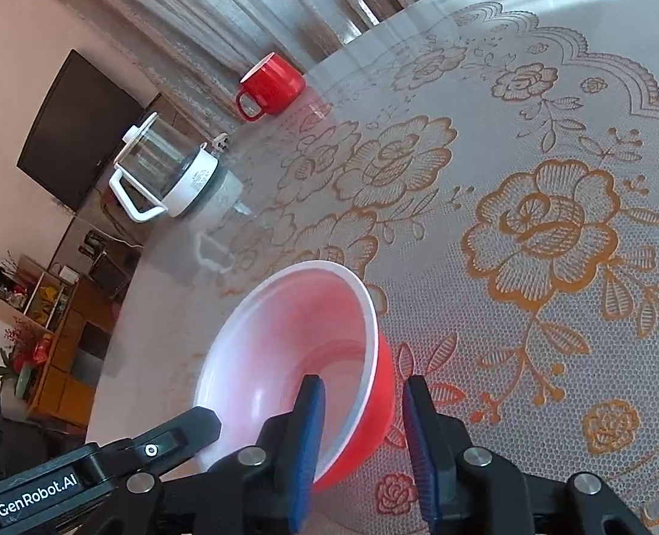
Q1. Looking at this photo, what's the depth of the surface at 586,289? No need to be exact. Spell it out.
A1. Thirteen centimetres

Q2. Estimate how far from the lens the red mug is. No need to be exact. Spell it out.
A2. Fifty-five centimetres

